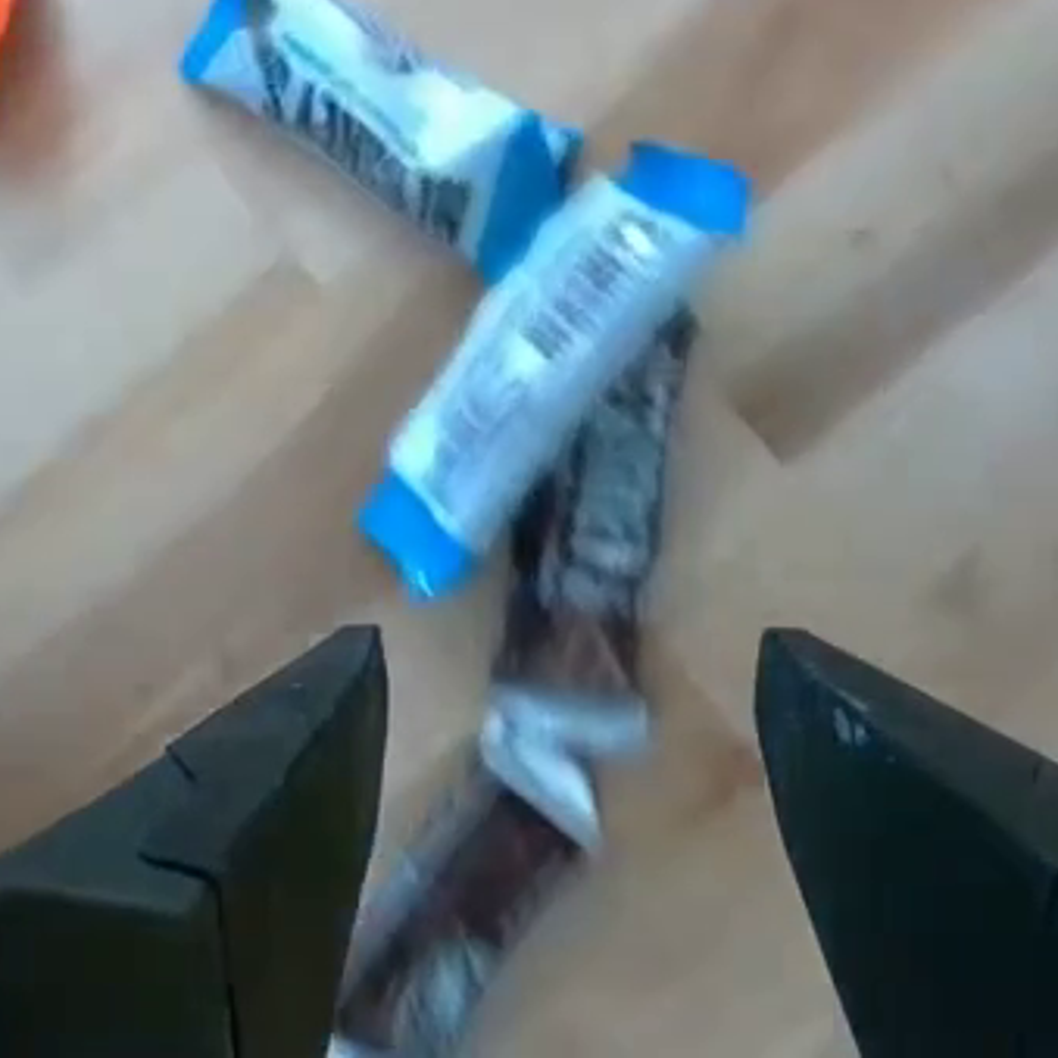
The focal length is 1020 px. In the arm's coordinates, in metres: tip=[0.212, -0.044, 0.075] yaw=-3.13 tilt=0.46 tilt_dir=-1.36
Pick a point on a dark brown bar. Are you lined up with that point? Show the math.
Dark brown bar: at (578, 575)
Where the gripper would land: (589, 647)
Error right in the image ≈ -0.002 m
Error up in the image ≈ 0.013 m
Image right, in the arm's axes = (cos(yaw), sin(yaw)) = (cos(-3.13), sin(-3.13)) = (-1.000, -0.012)
Image up, in the arm's axes = (-sin(yaw), cos(yaw)) = (0.012, -1.000)
Move = error right × image right + error up × image up = -0.002 × (-1.000, -0.012) + 0.013 × (0.012, -1.000) = (0.002, -0.013) m
Goal = tip + move = (0.212, -0.044) + (0.002, -0.013) = (0.214, -0.057) m
Distance to move = √(0.002² + (-0.013)²) = 0.013 m
Lined up (within 0.02 m)? 0.013 < 0.02, so yes
